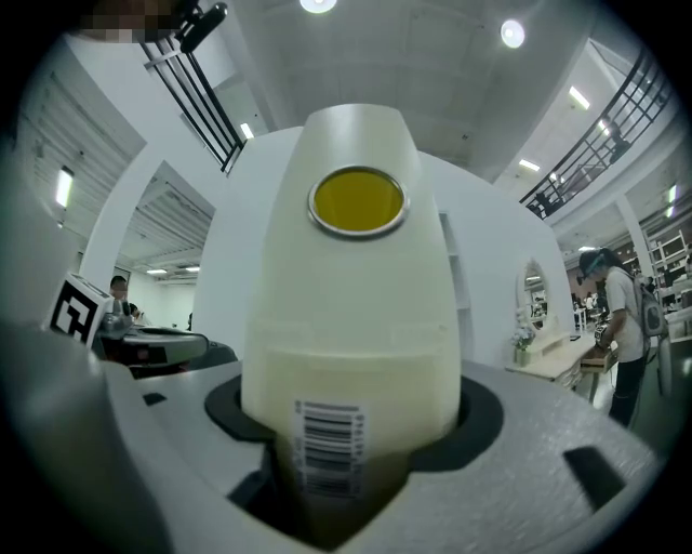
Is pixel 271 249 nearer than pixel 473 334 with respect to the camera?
Yes

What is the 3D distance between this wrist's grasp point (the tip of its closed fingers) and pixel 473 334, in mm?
1029

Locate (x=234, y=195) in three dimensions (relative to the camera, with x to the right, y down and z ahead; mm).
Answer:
(-1240, -845, 1476)

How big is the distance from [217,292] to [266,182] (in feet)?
3.835

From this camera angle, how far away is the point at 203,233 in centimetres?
201.5

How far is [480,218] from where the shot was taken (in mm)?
1224

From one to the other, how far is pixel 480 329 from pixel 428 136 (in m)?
4.783

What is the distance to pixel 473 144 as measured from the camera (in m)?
3.166

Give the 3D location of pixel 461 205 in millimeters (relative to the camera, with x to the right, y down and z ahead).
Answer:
(1044, -623, 1264)

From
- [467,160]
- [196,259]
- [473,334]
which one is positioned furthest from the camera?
[467,160]

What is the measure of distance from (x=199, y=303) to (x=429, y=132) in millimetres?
5603

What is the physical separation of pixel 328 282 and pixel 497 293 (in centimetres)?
156.7

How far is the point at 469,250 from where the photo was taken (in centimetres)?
113.7

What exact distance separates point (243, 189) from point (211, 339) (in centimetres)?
150.2

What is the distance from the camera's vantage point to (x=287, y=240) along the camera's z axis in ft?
0.202

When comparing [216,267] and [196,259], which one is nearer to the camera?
[216,267]

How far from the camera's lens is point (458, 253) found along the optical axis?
0.897 meters

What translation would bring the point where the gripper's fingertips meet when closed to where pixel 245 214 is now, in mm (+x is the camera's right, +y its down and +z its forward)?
(-963, -606, 1259)

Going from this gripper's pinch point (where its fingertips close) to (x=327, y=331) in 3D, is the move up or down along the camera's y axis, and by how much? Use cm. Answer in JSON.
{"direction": "up", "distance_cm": 3.5}

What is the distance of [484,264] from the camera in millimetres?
1101

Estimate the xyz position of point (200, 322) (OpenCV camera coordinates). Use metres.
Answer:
(-1.304, 0.447, 1.125)

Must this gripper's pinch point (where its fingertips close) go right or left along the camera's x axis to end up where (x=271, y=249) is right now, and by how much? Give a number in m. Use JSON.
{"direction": "left", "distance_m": 0.023}

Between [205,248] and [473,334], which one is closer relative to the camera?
[473,334]

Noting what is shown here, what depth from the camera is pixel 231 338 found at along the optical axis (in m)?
1.069

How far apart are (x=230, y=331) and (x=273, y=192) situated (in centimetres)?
129.5

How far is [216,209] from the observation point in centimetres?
146.1

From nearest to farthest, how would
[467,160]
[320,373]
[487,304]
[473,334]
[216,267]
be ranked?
1. [320,373]
2. [473,334]
3. [487,304]
4. [216,267]
5. [467,160]
